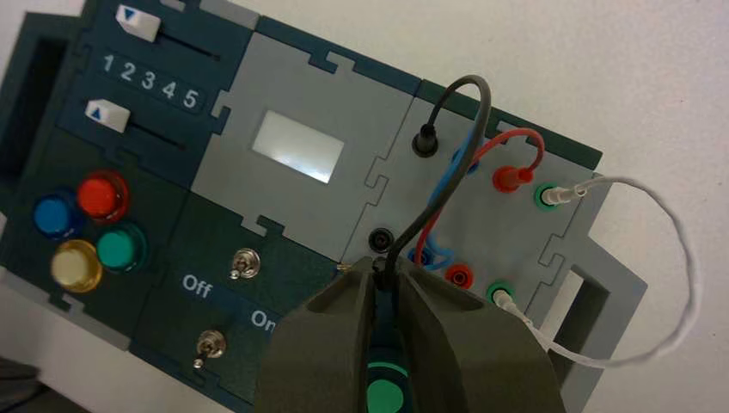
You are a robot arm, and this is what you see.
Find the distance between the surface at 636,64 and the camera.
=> 10 in
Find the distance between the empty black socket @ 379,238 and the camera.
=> 8 in
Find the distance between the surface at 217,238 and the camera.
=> 8 in
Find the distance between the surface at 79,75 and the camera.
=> 9 in
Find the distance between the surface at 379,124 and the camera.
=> 8 in
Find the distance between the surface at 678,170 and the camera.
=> 10 in
